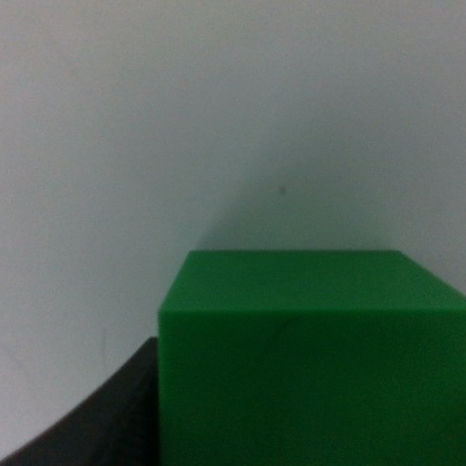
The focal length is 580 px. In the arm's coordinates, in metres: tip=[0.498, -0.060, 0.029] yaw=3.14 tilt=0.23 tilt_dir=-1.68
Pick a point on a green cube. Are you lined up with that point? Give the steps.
Green cube: at (320, 356)
Spot straight below the gripper: (306, 387)
Gap right in the picture ≈ 0.001 m
Gap up in the picture ≈ 0.014 m
Picture right, in the arm's axes = (cos(yaw), sin(yaw)) = (cos(3.14), sin(3.14)) = (-1.000, 0.002)
Picture up, in the arm's axes = (-sin(yaw), cos(yaw)) = (-0.002, -1.000)
Move = gap right · picture right + gap up · picture up = 0.001 · (-1.000, 0.002) + 0.014 · (-0.002, -1.000) = (-0.001, -0.014) m
New position = tip + move = (0.498, -0.060) + (-0.001, -0.014) = (0.497, -0.074) m
Distance to move = √((-0.001)² + (-0.014)²) = 0.014 m
Lined up (within 0.02 m)? 0.014 < 0.02, so yes
